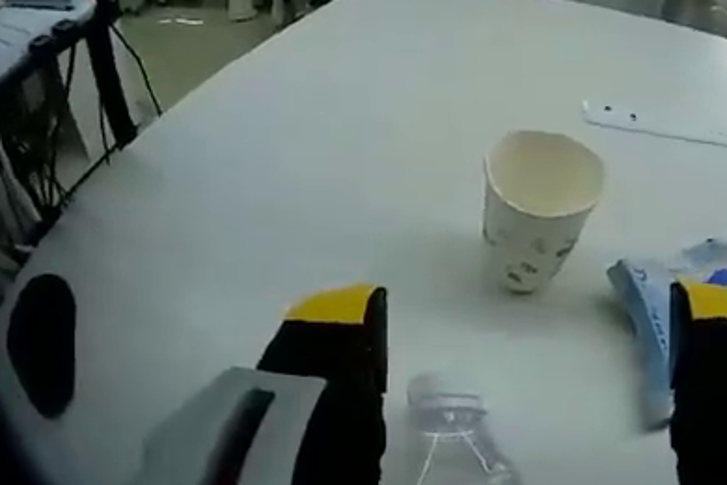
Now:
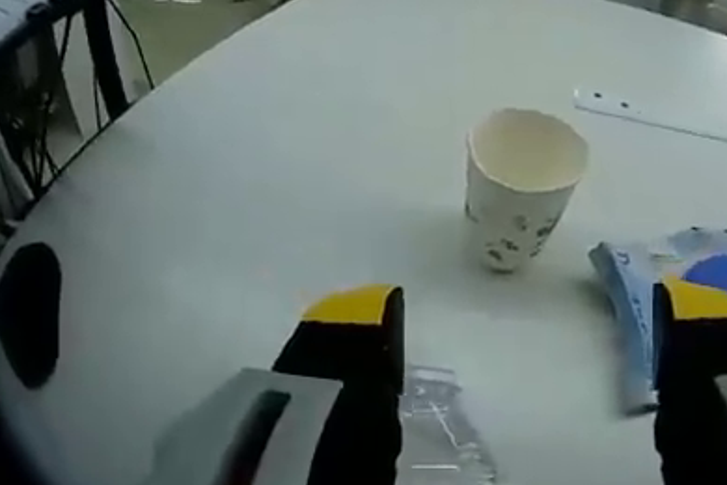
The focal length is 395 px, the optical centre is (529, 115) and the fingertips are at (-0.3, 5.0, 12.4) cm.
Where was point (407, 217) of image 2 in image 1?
[420, 238]
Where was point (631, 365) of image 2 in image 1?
[652, 381]
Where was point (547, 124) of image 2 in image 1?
[561, 145]
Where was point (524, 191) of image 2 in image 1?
[543, 216]
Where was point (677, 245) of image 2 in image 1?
[693, 258]
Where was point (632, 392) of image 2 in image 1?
[654, 408]
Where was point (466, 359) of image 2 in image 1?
[490, 382]
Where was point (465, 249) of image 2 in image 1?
[483, 272]
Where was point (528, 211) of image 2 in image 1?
[547, 234]
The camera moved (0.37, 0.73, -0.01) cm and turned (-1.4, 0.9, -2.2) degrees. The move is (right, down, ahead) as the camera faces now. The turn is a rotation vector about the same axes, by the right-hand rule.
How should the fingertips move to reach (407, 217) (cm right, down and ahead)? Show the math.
In image 1: (420, 238)
Lens distortion: too large to triangulate
Depth by eye ≈ 24.6 cm
Right of the camera ≈ -8.1 cm
Down from the camera ≈ 6.8 cm
Offset = (right, down, depth) − fingertips = (-8.1, 6.8, 24.6) − (-0.3, 5.0, 12.4) = (-7.8, 1.8, 12.2) cm
Between the fingers? no
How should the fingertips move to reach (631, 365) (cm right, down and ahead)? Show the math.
In image 1: (652, 381)
Lens distortion: too large to triangulate
Depth by eye ≈ 17.0 cm
Right of the camera ≈ 5.3 cm
Down from the camera ≈ 13.0 cm
Offset = (right, down, depth) − fingertips = (5.3, 13.0, 17.0) − (-0.3, 5.0, 12.4) = (5.6, 8.0, 4.6) cm
Between the fingers? no
